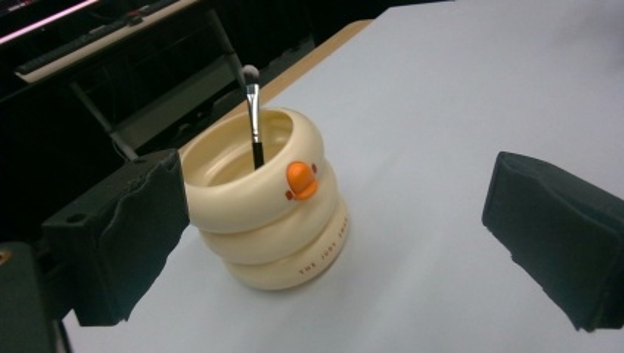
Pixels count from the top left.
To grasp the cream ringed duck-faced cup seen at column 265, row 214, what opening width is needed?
about 9.1 cm

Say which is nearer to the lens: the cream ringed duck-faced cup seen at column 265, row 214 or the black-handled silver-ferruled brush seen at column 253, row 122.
the cream ringed duck-faced cup

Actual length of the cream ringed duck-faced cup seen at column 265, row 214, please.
about 13.0 cm

